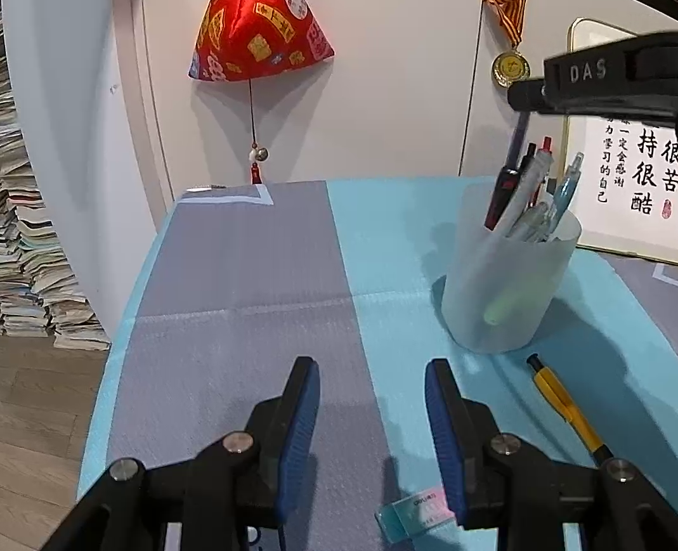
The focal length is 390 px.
Input: Where along the depth axis is point (x=65, y=186), counting from the camera?
Output: Approx. 54.4 cm.
Input: What's the range from the camera to point (x=425, y=482)?
Output: Approx. 18.1 cm.
Input: Can you tell me which is farther away, point (x=573, y=66) or point (x=321, y=345)?
Output: Point (x=321, y=345).
Input: Is point (x=121, y=35) less than 20 cm out from the lens? (Y/N)
Output: N.
